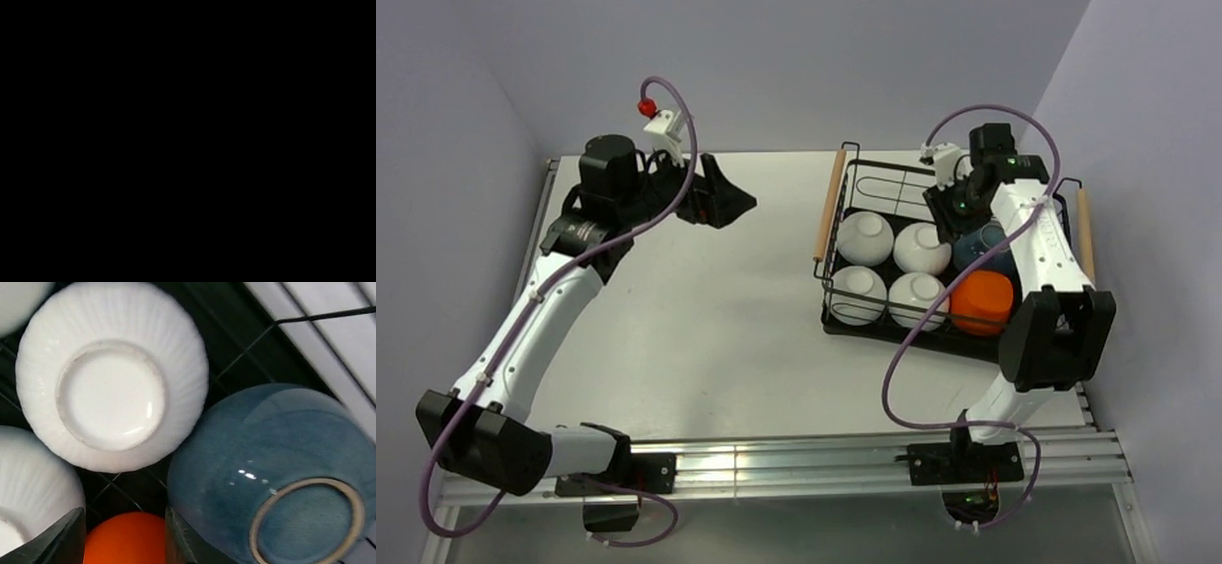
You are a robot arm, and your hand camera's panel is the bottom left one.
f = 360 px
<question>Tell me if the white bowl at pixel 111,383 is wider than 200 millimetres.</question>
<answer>no</answer>
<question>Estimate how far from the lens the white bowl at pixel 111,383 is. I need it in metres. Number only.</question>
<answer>0.170</answer>
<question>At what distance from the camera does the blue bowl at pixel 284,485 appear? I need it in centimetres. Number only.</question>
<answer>19.2</answer>
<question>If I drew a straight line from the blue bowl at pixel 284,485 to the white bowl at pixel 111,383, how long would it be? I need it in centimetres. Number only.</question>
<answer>10.5</answer>
